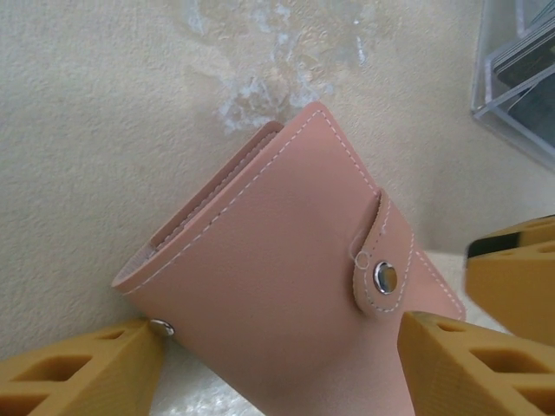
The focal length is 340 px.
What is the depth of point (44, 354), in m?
0.07
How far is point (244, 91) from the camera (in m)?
0.11
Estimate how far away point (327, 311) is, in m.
0.09
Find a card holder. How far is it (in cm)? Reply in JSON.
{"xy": [287, 260], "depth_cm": 8.9}
